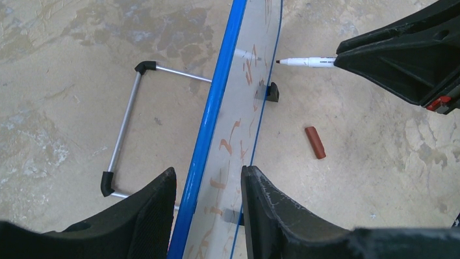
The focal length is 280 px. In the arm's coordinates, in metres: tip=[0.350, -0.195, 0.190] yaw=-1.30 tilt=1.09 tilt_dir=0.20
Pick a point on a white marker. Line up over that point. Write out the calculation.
White marker: at (314, 61)
Going straight down, the gripper lands at: (213, 171)
Gap right in the picture ≈ 0.102 m
Gap up in the picture ≈ 0.111 m
Picture right, in the arm's axes = (cos(yaw), sin(yaw)) = (cos(-1.30), sin(-1.30)) = (0.267, -0.964)
Picture up, in the arm's axes = (-sin(yaw), cos(yaw)) = (0.964, 0.267)
Move = gap right · picture right + gap up · picture up = 0.102 · (0.267, -0.964) + 0.111 · (0.964, 0.267) = (0.134, -0.069) m
New position = tip + move = (0.350, -0.195) + (0.134, -0.069) = (0.484, -0.264) m
Distance to move = √(0.134² + (-0.069)²) = 0.151 m
Lined up before moving (within 0.02 m)? 0.151 ≥ 0.02, so no
